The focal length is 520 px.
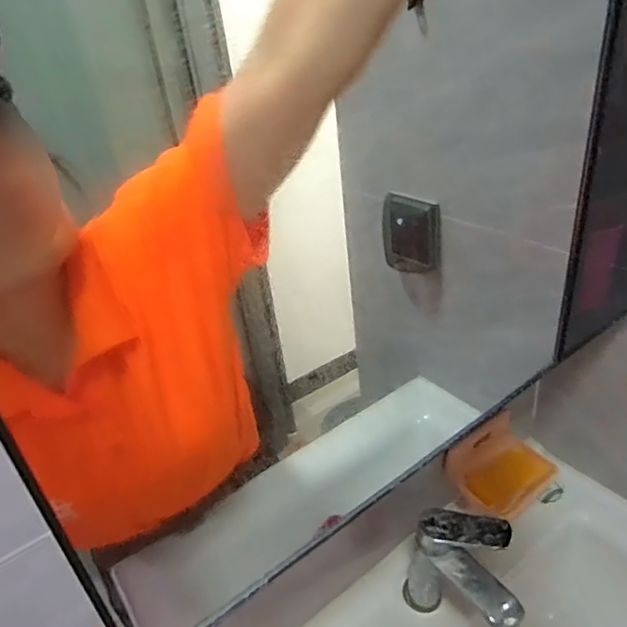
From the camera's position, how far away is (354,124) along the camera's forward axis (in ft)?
2.765

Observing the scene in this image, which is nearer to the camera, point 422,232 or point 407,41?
point 407,41

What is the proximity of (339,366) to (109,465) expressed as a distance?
6.005ft

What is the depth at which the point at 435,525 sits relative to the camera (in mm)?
555

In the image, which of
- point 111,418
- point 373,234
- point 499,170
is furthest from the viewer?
point 373,234

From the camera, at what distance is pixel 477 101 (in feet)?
2.133

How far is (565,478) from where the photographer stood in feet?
2.386

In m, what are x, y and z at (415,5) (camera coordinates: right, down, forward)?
(0.132, -0.398, 0.666)

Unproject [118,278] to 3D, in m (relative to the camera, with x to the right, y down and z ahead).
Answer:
(-0.175, -0.031, 0.470)

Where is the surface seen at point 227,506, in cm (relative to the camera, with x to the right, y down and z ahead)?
(-13.0, 29.2, 79.1)

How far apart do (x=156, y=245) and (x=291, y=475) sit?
485 millimetres

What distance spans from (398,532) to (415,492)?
55 mm

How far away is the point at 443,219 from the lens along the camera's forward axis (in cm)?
77.7

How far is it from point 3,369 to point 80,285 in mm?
91

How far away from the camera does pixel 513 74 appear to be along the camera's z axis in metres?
0.593

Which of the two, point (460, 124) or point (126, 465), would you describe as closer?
point (126, 465)

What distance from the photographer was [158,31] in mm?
1200

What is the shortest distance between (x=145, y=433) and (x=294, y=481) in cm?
35.2

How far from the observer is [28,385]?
0.448 m

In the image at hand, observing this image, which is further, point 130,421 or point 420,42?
point 420,42

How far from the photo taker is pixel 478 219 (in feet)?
2.366

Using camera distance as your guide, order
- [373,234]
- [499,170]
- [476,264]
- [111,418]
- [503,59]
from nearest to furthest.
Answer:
[111,418], [503,59], [499,170], [476,264], [373,234]

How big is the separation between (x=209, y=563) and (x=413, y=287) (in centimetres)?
52.9
